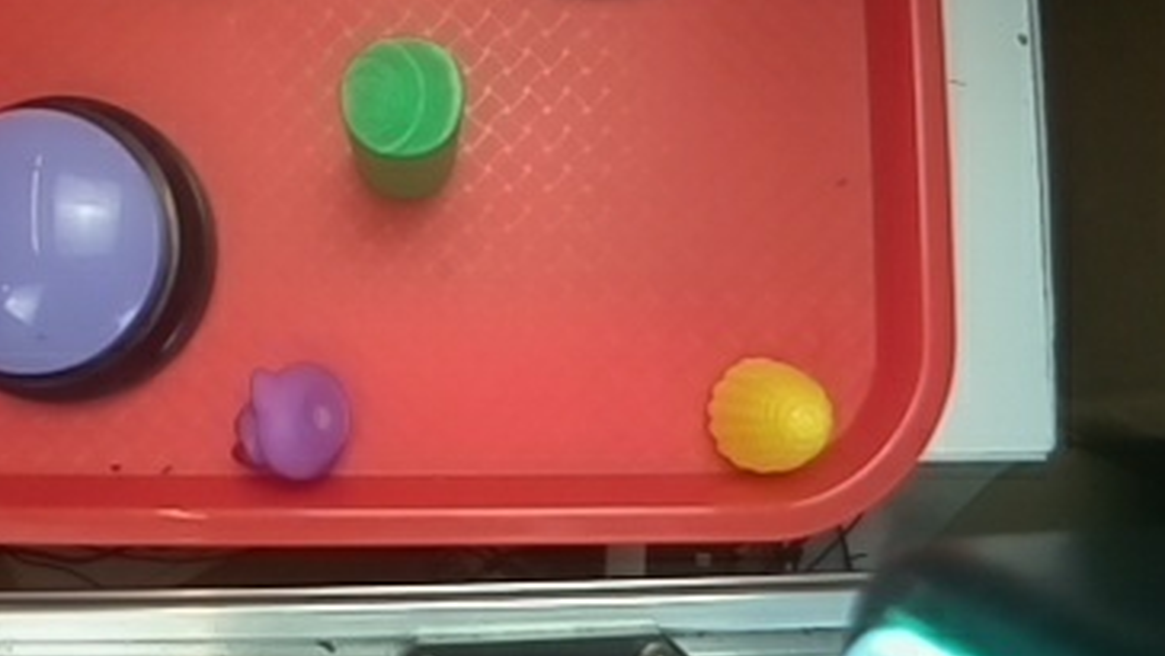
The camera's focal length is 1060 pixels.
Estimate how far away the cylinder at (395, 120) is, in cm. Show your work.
Physical size ~ 2.8 cm
Edges: (344, 120), (462, 120)
Size in pixels = 462 - 344 = 118 px
Depth = focal length * physical size / size in pixels = 1060 * 2.8 / 118 = 25.2 cm
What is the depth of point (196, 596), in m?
0.282
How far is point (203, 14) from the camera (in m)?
0.308
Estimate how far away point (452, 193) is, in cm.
30.6
